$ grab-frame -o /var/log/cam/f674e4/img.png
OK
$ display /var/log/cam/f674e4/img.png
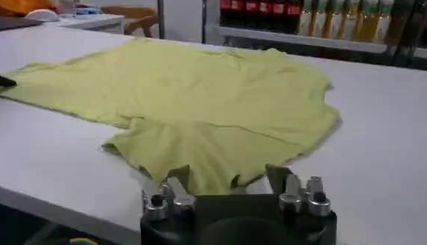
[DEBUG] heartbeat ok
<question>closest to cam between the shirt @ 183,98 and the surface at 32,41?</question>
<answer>The shirt @ 183,98.</answer>
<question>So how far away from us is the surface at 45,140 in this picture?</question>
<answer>27.7 cm.</answer>
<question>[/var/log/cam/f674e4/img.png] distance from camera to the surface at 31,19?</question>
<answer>90.4 cm.</answer>
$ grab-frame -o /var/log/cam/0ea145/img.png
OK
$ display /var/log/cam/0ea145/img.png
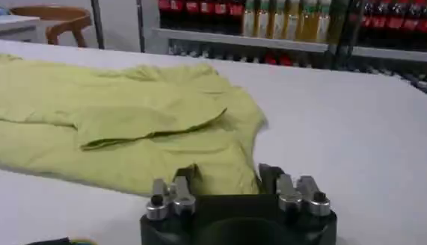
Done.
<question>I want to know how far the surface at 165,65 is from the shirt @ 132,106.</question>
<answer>23.7 cm.</answer>
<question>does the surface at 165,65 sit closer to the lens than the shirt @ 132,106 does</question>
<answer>Nope.</answer>
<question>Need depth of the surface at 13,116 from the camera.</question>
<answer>31.7 cm.</answer>
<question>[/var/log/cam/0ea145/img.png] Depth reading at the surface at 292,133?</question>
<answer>31.2 cm.</answer>
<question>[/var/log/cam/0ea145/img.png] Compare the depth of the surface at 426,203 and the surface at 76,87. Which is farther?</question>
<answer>The surface at 76,87.</answer>
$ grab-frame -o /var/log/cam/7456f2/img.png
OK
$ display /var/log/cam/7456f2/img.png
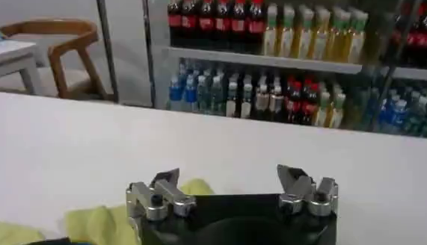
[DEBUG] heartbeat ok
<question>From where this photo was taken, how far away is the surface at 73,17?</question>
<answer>180.9 cm.</answer>
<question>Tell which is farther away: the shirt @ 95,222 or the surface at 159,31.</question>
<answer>The surface at 159,31.</answer>
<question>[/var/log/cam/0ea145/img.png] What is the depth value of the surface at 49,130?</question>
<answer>29.1 cm.</answer>
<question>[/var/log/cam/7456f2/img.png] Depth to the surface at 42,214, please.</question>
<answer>26.2 cm.</answer>
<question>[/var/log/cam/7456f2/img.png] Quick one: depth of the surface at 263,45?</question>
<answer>109.2 cm.</answer>
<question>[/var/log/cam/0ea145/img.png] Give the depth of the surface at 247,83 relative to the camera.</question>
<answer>46.1 cm.</answer>
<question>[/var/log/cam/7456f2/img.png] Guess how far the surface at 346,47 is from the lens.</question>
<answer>103.3 cm.</answer>
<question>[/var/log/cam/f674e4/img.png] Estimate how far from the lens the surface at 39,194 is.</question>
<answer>20.9 cm.</answer>
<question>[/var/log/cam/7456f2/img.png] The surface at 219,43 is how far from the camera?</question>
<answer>114.6 cm.</answer>
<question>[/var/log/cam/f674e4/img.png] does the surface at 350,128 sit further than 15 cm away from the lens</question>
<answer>Yep.</answer>
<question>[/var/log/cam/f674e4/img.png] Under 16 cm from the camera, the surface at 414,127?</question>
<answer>Nope.</answer>
